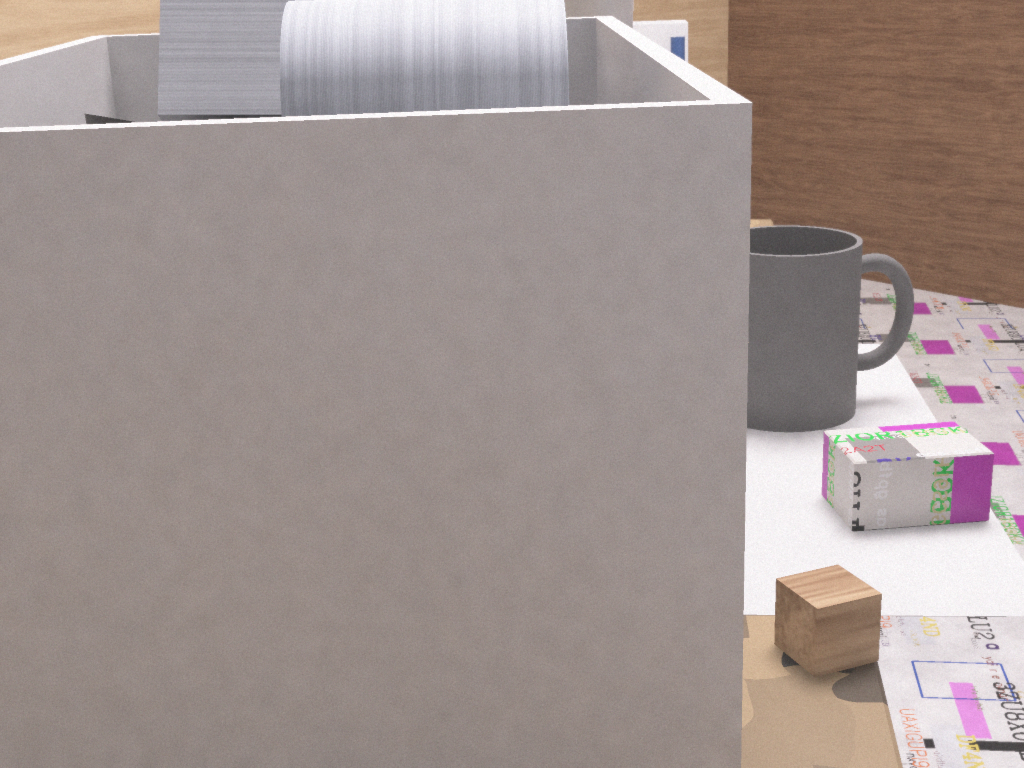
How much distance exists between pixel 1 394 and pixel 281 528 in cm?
7.9

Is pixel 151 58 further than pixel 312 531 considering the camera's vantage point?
Yes

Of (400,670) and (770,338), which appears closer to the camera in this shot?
(400,670)

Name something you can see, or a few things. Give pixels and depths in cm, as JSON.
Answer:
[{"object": "cube", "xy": [827, 620], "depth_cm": 50.3}, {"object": "mug", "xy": [812, 325], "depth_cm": 73.5}]

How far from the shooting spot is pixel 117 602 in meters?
0.377

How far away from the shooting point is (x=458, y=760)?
15.53 inches

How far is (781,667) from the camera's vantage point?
516 millimetres

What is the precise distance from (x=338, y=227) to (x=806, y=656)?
0.263 metres

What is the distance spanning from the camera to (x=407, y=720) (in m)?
0.390

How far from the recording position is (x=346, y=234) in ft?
1.141

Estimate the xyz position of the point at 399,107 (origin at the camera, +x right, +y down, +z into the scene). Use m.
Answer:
(-0.038, -0.092, 0.466)

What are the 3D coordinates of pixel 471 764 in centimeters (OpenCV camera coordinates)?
(-1.1, 10.8, 39.5)

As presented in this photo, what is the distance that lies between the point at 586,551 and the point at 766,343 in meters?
0.389

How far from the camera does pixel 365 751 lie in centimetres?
39.3

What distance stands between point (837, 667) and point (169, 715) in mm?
247

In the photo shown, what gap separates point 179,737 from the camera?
39.0cm

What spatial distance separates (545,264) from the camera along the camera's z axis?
0.351 meters

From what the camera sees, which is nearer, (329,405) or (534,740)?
(329,405)
